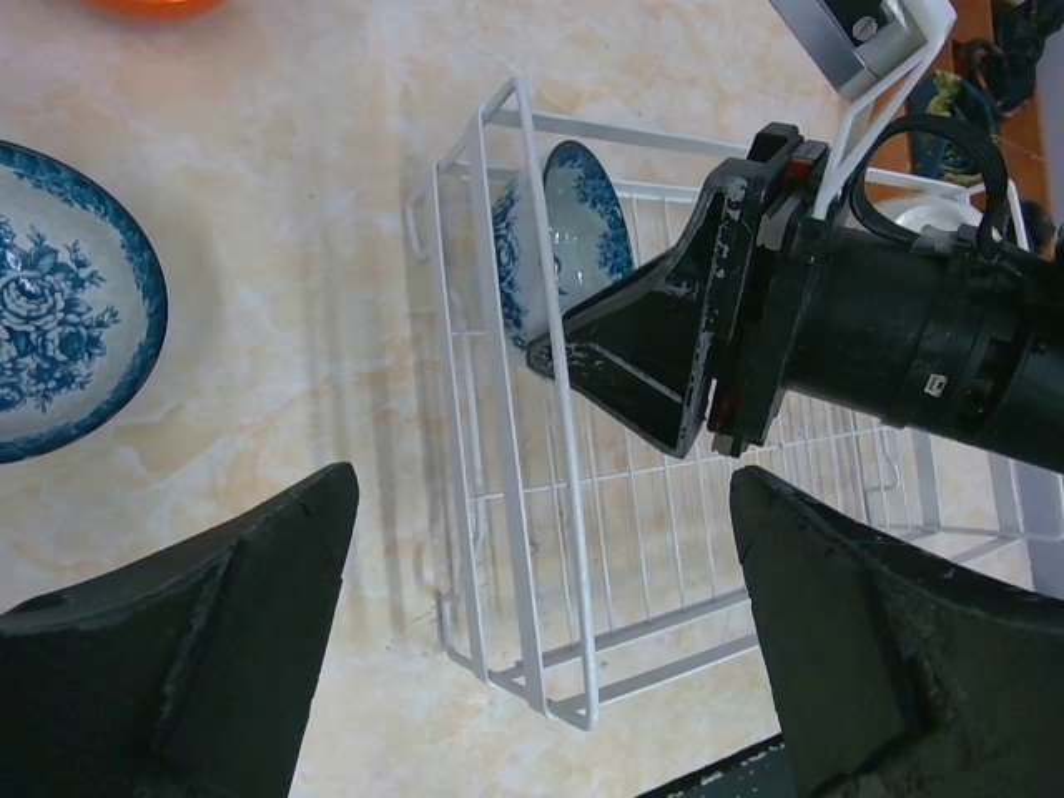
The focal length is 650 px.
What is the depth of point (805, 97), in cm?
57.1
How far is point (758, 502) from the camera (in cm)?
13.1
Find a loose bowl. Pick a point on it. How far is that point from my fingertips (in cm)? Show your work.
Where the fingertips would meet: at (544, 483), depth ≈ 14.9 cm
Loose bowl: at (50, 318), depth ≈ 27.3 cm
Forward = object depth - fingertip depth = 27.3 - 14.9 = 12.4 cm
Right of the fingertips ≈ -20.9 cm
Down from the fingertips ≈ -5.4 cm
Total distance = √(forward² + right² + down²) = √(12.4² + (-20.9)² + (-5.4)²) = 24.9 cm
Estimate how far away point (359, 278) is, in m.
0.354
